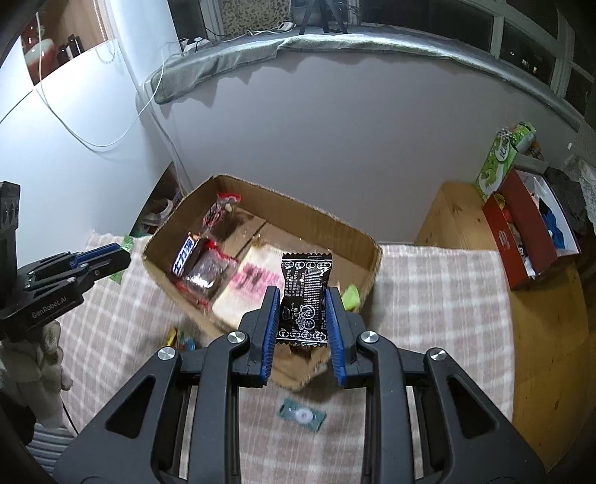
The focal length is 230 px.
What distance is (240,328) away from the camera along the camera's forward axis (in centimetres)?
8.6

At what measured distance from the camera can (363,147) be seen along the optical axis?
629 millimetres

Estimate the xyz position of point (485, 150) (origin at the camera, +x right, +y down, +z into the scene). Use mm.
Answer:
(609, -277, 527)

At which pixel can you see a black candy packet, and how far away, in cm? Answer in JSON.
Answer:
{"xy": [306, 298], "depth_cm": 11.8}

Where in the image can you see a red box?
(525, 238)

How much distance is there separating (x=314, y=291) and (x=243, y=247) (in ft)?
0.684

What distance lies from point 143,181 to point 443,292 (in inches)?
31.48

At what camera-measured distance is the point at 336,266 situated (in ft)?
0.905

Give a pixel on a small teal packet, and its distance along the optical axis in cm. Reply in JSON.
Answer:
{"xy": [303, 413], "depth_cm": 18.6}

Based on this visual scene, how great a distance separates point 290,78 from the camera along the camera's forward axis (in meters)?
0.476

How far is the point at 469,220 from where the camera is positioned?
0.572 metres

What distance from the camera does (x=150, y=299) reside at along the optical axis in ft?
0.922

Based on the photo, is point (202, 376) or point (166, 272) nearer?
point (202, 376)

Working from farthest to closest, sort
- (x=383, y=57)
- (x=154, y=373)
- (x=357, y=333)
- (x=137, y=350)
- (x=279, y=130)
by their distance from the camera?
(x=279, y=130), (x=383, y=57), (x=137, y=350), (x=357, y=333), (x=154, y=373)

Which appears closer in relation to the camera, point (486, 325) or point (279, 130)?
point (486, 325)

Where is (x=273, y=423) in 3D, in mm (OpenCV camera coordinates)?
(-28, 202, 184)

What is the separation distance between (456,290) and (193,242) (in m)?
0.355

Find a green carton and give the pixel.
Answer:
(500, 164)

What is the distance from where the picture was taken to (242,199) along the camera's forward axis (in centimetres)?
32.9

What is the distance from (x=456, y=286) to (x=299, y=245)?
0.220 metres

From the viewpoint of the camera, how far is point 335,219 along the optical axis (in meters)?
0.248
